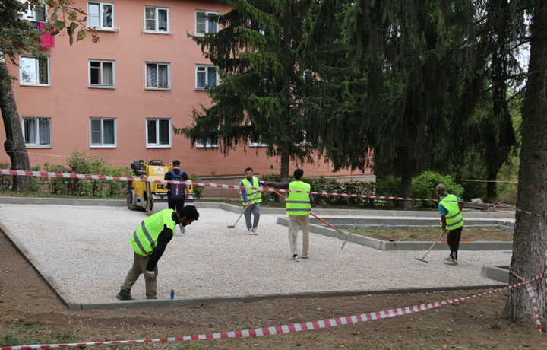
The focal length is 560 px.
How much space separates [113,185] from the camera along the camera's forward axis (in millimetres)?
22750

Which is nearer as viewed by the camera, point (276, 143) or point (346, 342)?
point (346, 342)

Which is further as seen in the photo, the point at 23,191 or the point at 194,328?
the point at 23,191

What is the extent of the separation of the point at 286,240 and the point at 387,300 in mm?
5610

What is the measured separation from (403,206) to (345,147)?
18.8ft

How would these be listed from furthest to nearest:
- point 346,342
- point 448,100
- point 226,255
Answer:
1. point 226,255
2. point 448,100
3. point 346,342

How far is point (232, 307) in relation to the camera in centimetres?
741

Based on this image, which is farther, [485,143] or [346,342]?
[485,143]

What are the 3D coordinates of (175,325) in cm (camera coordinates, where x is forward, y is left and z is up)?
(643, 114, -173)

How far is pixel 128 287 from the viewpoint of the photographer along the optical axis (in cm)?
732

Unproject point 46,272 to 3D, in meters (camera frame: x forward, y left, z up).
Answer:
(8.88, 3.61, -1.54)

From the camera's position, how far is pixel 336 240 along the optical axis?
14.0 metres

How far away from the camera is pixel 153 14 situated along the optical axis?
94.1 feet

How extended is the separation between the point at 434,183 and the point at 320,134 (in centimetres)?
857

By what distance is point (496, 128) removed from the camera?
8.03 meters

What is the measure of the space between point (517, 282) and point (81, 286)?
19.7ft

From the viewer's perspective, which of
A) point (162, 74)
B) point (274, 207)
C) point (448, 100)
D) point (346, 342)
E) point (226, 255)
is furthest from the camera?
point (162, 74)

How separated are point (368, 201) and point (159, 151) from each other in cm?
1110

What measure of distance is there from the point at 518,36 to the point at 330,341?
4415 mm

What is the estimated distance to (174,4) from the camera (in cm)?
2895

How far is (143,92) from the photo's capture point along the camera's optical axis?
28.5m

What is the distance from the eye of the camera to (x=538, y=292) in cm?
704

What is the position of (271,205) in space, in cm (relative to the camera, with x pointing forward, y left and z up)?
(2238, 8, -124)
